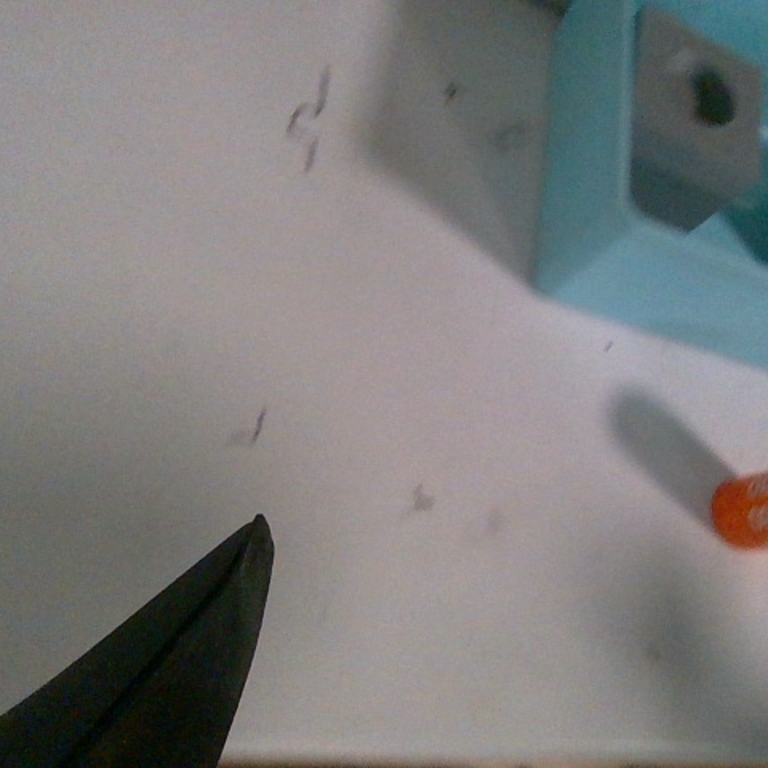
Centering the claw on the recessed cube at pixel (695, 88) means moving it 13 centimeters to the right and 4 centimeters up.
The recessed cube at pixel (695, 88) has a depth from the camera of 39 centimeters.
The lateral shift required before the jaws line up with the orange cylinder is 16 centimeters to the right.
Counting only the direction the gripper points, the orange cylinder is ahead of the jaw tips by 20 centimeters.
